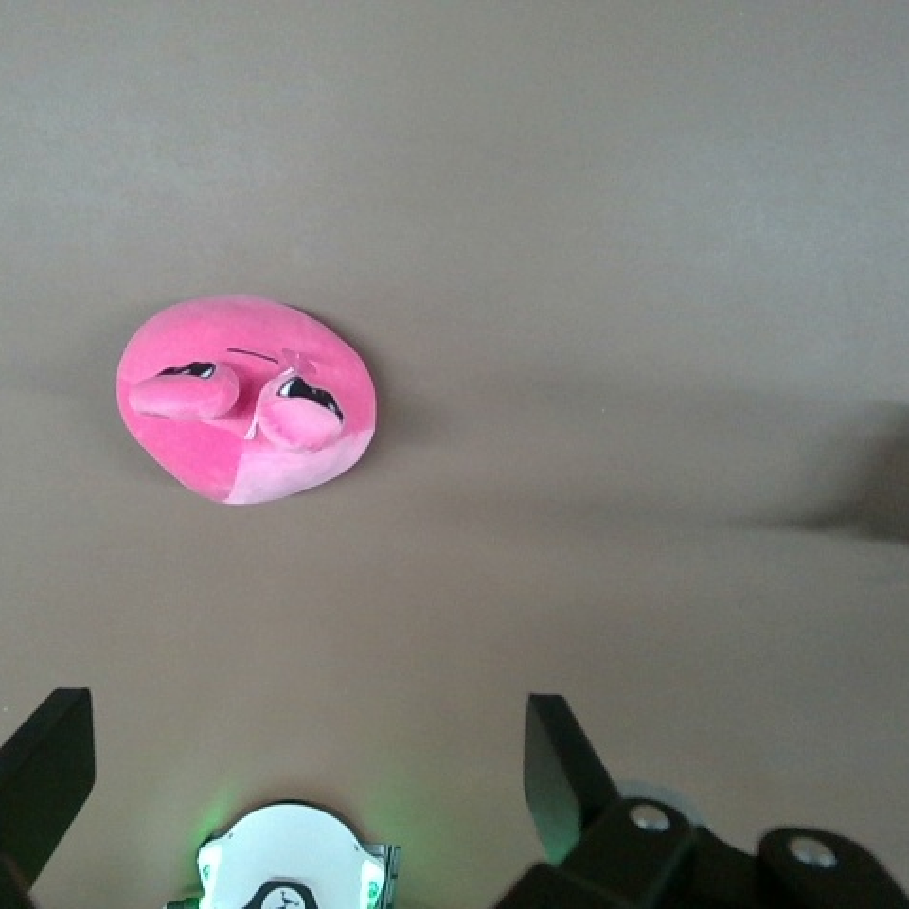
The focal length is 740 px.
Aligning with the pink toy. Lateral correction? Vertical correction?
left 0.060 metres; up 0.069 metres
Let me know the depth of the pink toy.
0.451 metres
